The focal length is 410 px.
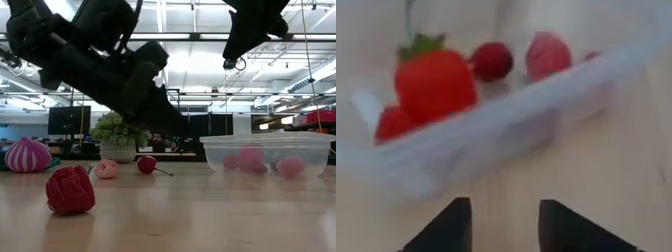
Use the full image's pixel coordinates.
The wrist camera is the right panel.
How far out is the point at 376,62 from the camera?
9.70 inches

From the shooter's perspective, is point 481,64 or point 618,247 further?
point 481,64

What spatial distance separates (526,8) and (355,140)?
0.532ft

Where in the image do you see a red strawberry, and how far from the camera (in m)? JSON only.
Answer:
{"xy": [434, 82], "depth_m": 0.186}

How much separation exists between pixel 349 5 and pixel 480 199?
4.76 inches

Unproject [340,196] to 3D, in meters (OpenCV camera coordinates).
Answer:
(-0.074, 0.031, 0.176)

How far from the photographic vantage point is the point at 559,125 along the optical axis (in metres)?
0.21

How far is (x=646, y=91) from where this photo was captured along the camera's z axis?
24.0cm

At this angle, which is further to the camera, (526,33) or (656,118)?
(526,33)

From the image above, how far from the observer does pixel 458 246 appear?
77 millimetres

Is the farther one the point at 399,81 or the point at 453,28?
the point at 453,28

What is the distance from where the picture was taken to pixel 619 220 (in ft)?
0.58

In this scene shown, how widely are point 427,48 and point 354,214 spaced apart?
8.7 cm

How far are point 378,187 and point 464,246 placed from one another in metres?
0.11

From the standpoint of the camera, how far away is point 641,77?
248 mm

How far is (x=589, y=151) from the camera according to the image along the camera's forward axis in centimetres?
20.4

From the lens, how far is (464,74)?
0.644 ft

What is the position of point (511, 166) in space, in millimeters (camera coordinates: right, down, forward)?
(3, 20, 194)
